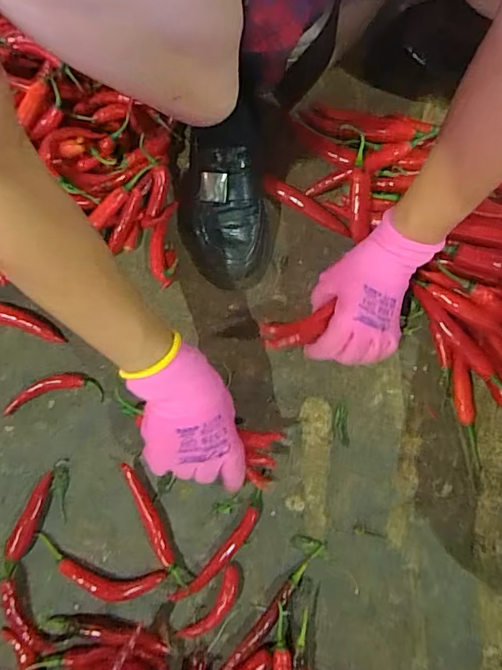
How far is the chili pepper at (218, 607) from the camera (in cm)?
49.0
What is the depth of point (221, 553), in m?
0.490
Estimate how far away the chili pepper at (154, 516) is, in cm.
50.3
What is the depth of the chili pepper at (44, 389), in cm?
53.2
